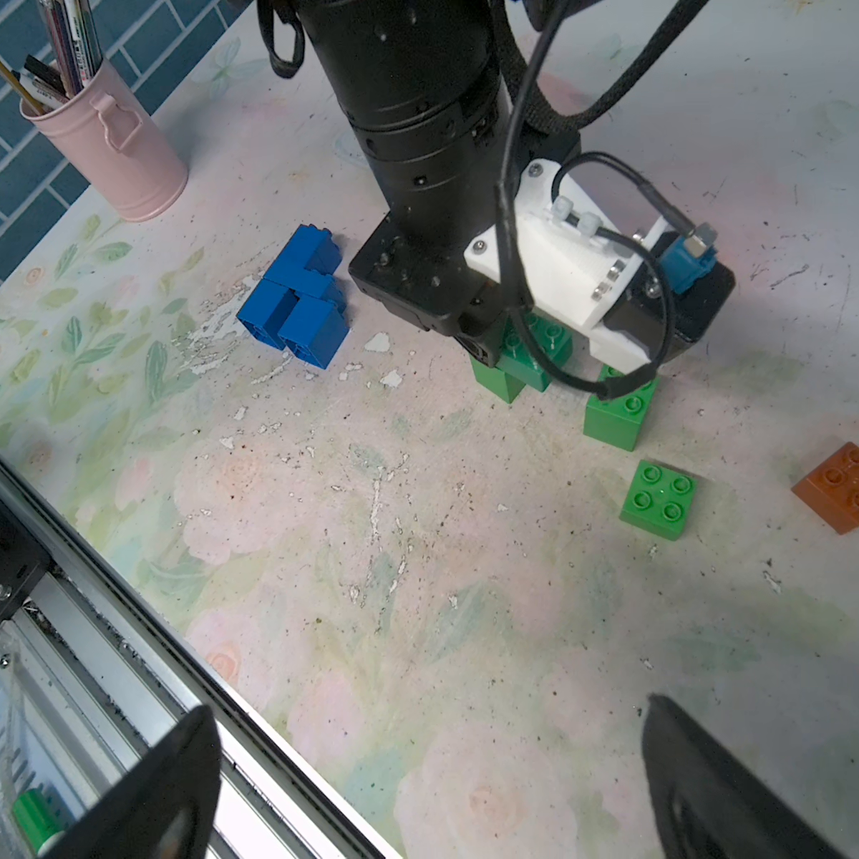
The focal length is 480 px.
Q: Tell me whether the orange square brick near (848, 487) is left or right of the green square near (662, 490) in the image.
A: right
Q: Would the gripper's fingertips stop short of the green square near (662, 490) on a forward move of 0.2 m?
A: No.
